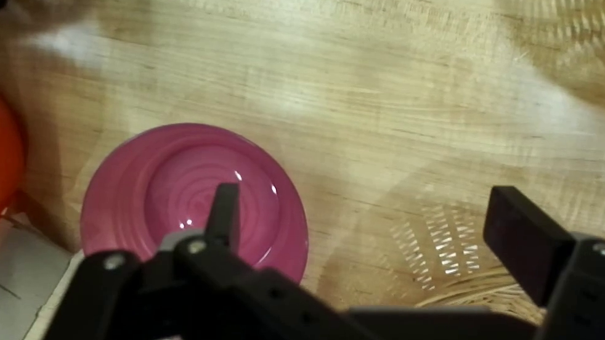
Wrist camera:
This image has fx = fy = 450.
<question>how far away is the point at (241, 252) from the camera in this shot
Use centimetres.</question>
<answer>28.4</answer>
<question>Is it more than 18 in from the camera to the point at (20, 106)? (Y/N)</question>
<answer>N</answer>
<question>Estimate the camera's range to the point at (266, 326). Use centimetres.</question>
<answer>8.3</answer>
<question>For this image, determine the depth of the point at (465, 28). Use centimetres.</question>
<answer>25.0</answer>
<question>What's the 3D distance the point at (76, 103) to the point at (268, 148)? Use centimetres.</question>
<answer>12.2</answer>
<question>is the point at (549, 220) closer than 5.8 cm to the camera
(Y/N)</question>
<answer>N</answer>
